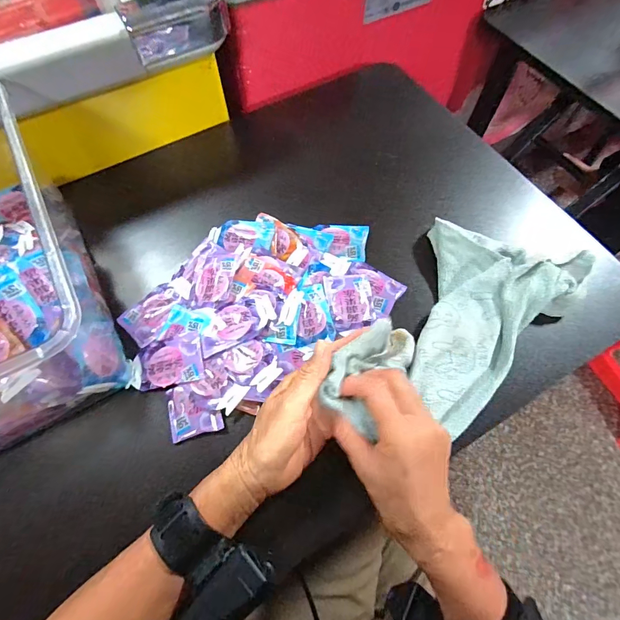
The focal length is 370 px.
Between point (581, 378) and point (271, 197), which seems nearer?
point (271, 197)

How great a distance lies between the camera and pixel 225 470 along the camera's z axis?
0.277m

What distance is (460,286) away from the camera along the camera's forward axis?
0.386 meters

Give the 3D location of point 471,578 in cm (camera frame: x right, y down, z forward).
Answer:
(11.5, 19.1, 26.5)

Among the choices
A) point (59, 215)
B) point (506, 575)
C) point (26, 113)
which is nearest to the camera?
point (26, 113)

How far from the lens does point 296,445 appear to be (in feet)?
0.929

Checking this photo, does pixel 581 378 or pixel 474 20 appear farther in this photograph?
pixel 581 378

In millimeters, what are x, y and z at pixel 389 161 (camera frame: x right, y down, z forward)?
(109, -202, 504)

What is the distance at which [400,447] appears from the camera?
10.46 inches

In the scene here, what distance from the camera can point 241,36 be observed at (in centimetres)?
47.3

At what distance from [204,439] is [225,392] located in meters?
0.045

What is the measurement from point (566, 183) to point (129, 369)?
79.0 cm

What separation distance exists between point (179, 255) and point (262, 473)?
0.928 ft

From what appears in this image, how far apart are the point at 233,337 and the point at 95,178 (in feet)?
1.013

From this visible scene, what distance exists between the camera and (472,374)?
347 mm

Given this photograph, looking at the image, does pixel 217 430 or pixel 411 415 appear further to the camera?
pixel 217 430

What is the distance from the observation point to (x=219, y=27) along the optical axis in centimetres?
41.5

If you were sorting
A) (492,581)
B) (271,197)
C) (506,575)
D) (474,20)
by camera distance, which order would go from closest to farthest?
(492,581), (271,197), (474,20), (506,575)

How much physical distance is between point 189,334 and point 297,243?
0.152 meters

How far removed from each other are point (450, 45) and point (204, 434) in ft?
2.512

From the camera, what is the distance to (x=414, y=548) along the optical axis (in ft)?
0.875

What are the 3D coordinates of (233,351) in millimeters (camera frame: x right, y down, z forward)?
(-75, 41, 362)

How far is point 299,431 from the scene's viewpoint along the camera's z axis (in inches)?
11.12
